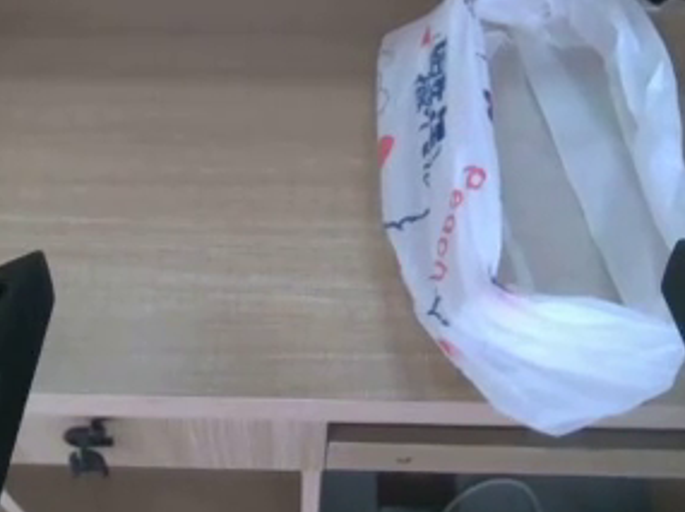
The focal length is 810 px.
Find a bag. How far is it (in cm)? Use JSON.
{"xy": [539, 195], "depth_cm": 52.4}
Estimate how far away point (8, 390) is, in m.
0.112
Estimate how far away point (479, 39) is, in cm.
46.8
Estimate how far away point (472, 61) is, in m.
0.446
